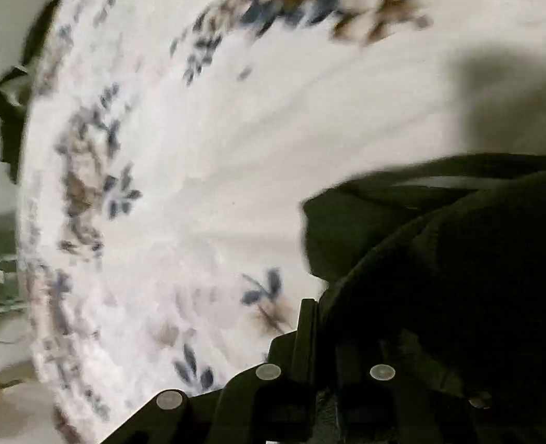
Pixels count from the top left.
camera-to-point at x=495, y=80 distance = 0.14 m.
camera-to-point at x=76, y=163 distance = 0.40 m.
camera-to-point at x=404, y=126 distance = 0.17 m.
camera-to-point at x=426, y=124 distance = 0.17 m.
camera-to-point at x=79, y=164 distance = 0.39 m.
camera-to-point at x=221, y=309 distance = 0.26 m.
